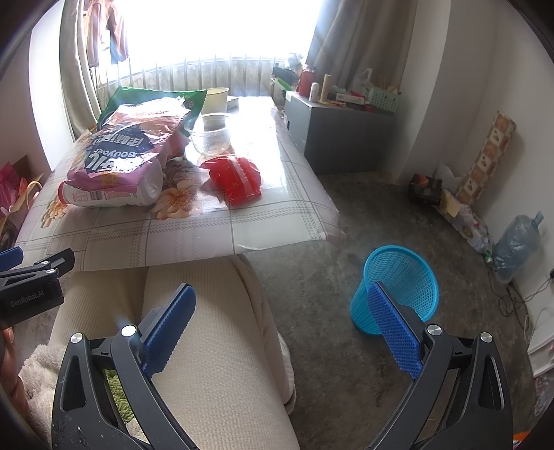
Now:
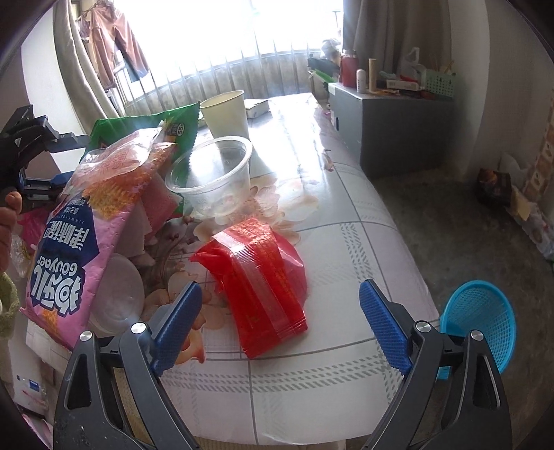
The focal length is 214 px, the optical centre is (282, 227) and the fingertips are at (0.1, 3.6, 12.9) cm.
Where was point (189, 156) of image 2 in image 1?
[196, 119]
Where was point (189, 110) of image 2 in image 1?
[199, 94]
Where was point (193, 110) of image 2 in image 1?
[201, 94]
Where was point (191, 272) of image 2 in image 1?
[193, 179]
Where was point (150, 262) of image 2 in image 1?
[164, 175]
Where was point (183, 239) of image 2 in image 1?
[185, 166]
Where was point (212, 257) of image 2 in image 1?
[213, 163]
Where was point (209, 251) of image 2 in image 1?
[211, 160]
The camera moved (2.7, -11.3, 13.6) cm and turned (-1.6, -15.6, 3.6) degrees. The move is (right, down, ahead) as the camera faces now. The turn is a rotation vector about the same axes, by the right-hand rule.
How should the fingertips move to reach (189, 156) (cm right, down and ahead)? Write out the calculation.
Same point in image 1: (196, 119)
Lens distortion: too large to triangulate
Depth by eye ≈ 18.8 cm
Right of the camera ≈ -9.2 cm
Down from the camera ≈ -7.0 cm
From the fingertips = (right, down, depth) - fingertips = (-9.2, -7.0, 18.8) - (0.1, 3.6, 12.9) = (-9.3, -10.6, 5.9) cm
Would the fingertips close on that exact spot? no
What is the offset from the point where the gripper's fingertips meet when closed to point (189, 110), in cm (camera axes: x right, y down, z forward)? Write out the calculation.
Same point in image 1: (199, 94)
Lens distortion: too large to triangulate
Depth by eye ≈ 18.3 cm
Right of the camera ≈ -9.7 cm
Down from the camera ≈ -12.3 cm
From the fingertips = (right, down, depth) - fingertips = (-9.7, -12.3, 18.3) - (0.1, 3.6, 12.9) = (-9.8, -15.9, 5.4) cm
Would the fingertips close on that exact spot? no
